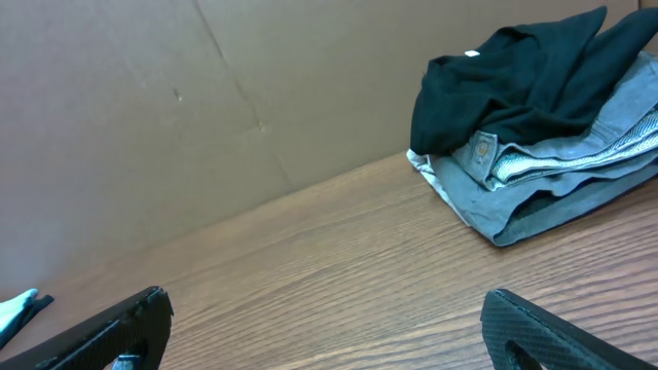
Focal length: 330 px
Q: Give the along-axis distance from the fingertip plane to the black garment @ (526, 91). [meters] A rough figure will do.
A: approx. 0.30 m
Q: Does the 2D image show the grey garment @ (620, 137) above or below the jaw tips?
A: above
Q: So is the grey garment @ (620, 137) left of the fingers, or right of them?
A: right
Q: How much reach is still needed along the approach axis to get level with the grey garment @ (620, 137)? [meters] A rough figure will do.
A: approx. 0.23 m
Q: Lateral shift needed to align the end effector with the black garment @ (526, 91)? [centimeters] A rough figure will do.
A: right by 22 cm
